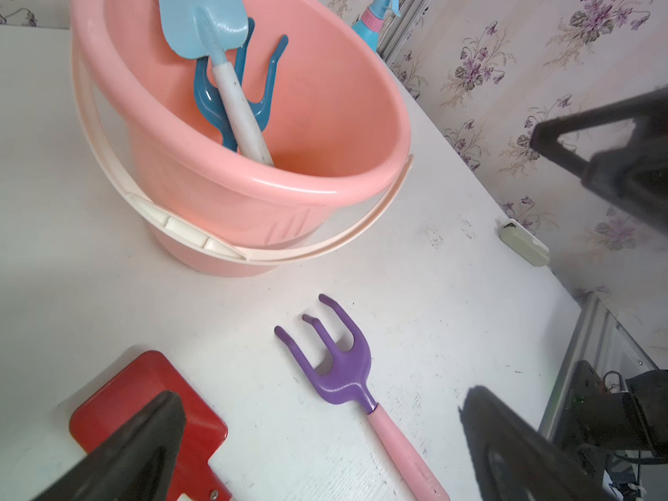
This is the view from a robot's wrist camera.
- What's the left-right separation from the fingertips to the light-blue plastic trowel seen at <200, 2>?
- 0.089 meters to the left
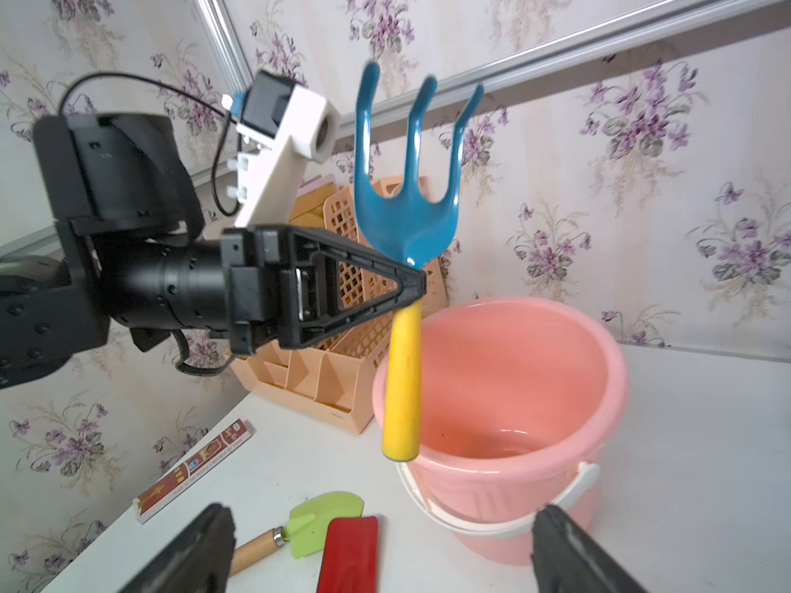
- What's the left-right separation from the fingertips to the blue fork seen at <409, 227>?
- 0.020 meters to the right
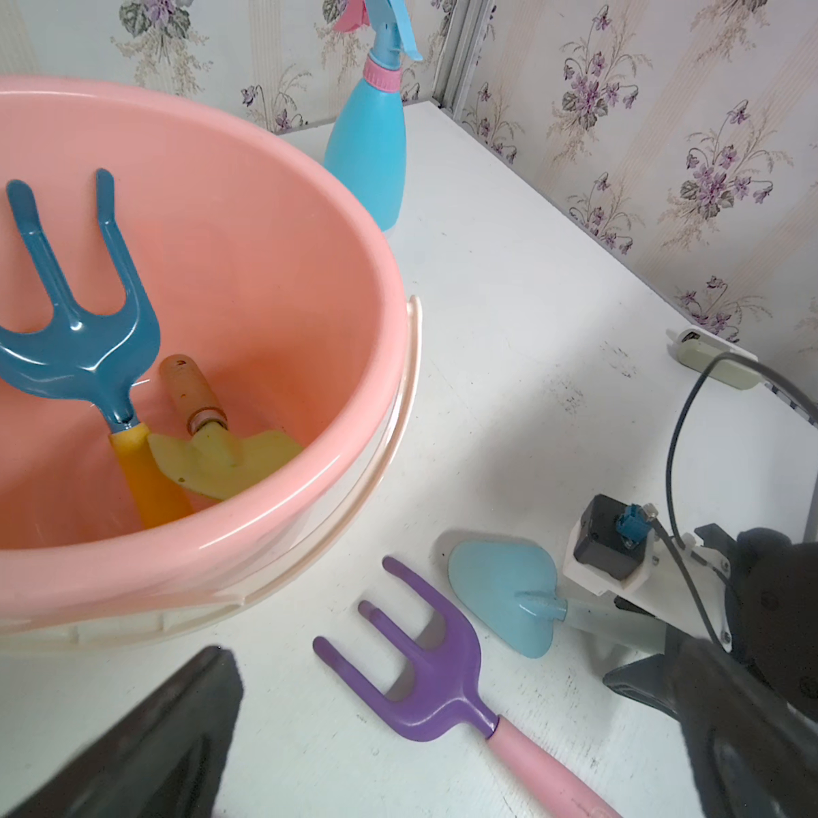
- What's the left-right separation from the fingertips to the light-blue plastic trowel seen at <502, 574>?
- 0.031 meters to the right
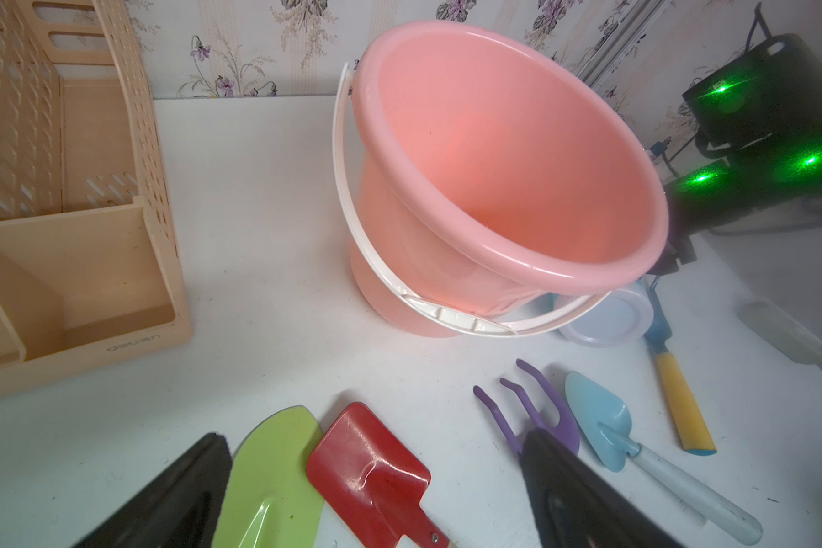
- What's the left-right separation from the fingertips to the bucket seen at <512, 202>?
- 0.138 meters to the right
